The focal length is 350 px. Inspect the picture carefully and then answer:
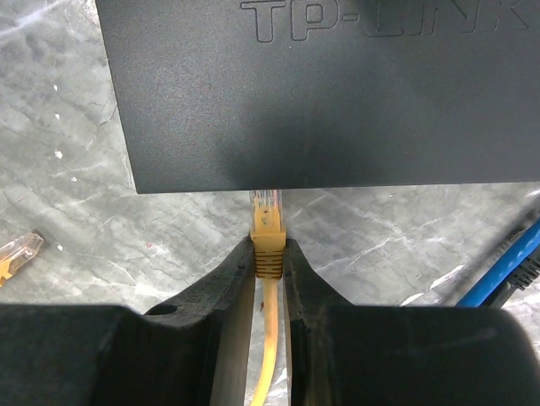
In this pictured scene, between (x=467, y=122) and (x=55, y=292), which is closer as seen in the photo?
(x=467, y=122)

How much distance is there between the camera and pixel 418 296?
157mm

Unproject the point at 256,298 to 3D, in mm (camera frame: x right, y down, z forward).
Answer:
(-6, 44, 162)

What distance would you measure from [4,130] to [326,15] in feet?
0.43

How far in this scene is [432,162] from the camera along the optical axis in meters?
0.11

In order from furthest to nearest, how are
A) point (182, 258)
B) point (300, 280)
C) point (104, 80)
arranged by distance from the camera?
point (182, 258)
point (104, 80)
point (300, 280)

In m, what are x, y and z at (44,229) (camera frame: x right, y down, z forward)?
(-0.099, 0.012, 0.156)

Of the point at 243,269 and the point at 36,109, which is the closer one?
the point at 243,269

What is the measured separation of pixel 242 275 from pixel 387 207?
0.235 ft

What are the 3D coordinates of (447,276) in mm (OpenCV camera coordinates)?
(79, 33, 152)

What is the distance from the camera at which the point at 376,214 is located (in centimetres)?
14.3

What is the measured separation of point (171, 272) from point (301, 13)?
11.9 centimetres

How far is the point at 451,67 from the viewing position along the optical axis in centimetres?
9.6

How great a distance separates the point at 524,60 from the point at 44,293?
0.21 meters

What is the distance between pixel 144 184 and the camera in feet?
0.38

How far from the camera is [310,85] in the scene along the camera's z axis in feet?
0.33

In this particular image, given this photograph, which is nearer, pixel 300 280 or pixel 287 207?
pixel 300 280

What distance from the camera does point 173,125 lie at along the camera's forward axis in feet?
0.35

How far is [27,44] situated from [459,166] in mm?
154

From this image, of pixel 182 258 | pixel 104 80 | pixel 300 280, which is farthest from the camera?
pixel 182 258

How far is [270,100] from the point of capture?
0.339 ft

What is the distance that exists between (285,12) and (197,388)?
9.1cm

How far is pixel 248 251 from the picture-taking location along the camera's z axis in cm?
12.5
